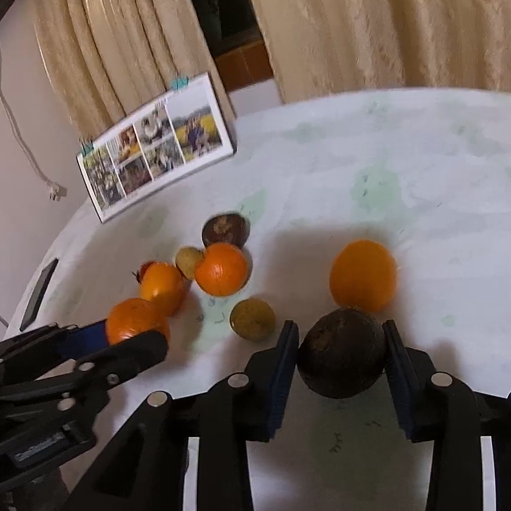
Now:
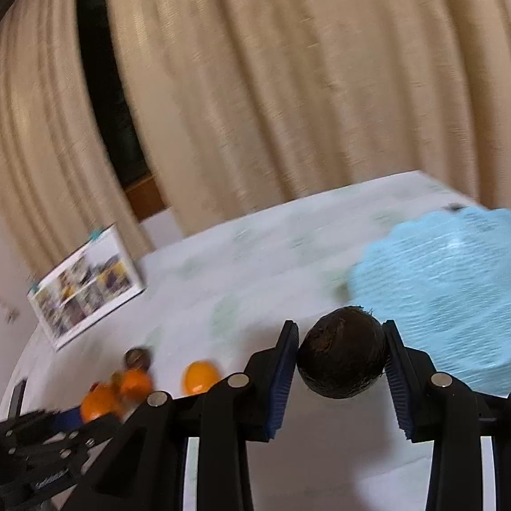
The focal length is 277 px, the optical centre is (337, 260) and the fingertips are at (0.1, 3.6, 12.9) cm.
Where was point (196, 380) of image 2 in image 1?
[365, 263]
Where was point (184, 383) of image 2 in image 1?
[336, 267]
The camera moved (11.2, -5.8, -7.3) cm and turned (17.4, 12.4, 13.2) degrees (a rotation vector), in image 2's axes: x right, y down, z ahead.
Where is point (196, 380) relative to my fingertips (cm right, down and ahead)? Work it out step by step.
Same point in image 1: (365, 263)
Lens distortion: too large to triangulate
Depth ≈ 20.2 cm
Right of the camera ≈ -12.3 cm
Down from the camera ≈ 10.4 cm
From the fingertips = (right, down, depth) - fingertips = (-12.3, 10.4, 20.2) - (0.1, 3.6, 12.9) = (-12.4, 6.8, 7.3) cm
Between the fingers? no
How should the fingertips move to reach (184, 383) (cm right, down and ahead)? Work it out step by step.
Same point in image 1: (336, 267)
Lens distortion: too large to triangulate
Depth ≈ 20.3 cm
Right of the camera ≈ -13.7 cm
Down from the camera ≈ 11.0 cm
From the fingertips = (right, down, depth) - fingertips = (-13.7, 11.0, 20.3) - (0.1, 3.6, 12.9) = (-13.8, 7.4, 7.4) cm
Between the fingers? no
